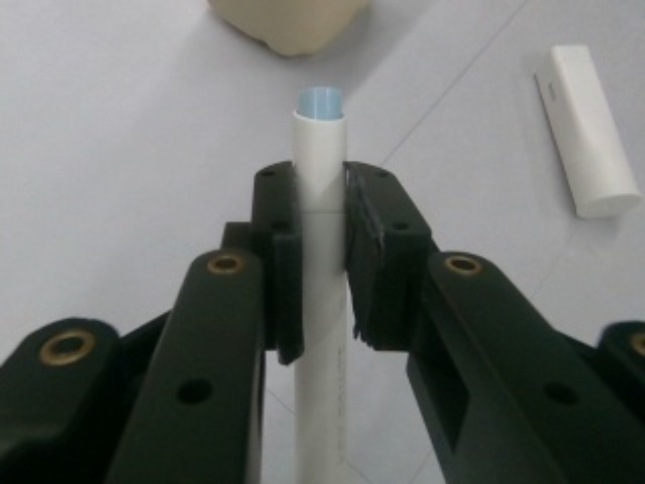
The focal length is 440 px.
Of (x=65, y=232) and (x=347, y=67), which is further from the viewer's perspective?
(x=347, y=67)

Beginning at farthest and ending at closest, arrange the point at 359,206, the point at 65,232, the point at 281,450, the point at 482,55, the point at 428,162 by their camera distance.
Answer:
the point at 482,55
the point at 428,162
the point at 65,232
the point at 281,450
the point at 359,206

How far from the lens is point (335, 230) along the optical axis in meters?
0.110

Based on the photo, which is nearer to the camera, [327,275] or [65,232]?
[327,275]

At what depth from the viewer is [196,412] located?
1.95 inches

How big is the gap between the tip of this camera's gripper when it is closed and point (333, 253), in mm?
10

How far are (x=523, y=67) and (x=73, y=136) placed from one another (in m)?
0.246

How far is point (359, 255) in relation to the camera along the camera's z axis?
0.098 meters

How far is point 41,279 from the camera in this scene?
0.190 metres

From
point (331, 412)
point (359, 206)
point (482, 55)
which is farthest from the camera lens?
point (482, 55)

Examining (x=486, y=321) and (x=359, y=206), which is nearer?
(x=486, y=321)

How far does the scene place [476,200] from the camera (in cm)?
21.9

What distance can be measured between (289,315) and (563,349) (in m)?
0.047

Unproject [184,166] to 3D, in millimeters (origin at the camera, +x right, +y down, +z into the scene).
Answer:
(-69, -38, 215)

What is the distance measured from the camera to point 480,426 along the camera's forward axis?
0.203ft

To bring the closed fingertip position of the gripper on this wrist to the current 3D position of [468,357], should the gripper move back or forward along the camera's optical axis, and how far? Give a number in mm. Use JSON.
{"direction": "back", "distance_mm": 43}

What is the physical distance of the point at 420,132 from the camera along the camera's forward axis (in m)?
0.231

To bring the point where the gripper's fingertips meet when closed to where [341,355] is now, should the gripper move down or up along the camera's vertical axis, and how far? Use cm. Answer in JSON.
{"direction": "down", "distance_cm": 3.7}

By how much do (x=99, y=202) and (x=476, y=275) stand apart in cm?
18.7

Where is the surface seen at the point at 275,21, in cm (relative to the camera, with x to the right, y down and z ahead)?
(-2.4, -11.0, 21.6)

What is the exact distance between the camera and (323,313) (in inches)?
4.55

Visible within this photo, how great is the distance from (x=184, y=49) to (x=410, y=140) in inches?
5.36

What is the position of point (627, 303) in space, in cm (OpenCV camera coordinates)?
(13.6, 2.8, 20.5)

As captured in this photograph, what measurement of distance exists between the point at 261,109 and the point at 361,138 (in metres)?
0.055

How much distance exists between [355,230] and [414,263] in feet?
0.065

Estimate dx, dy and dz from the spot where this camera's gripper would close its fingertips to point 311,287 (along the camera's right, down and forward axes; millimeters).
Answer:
(0, 16, 6)

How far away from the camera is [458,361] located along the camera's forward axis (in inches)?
2.70
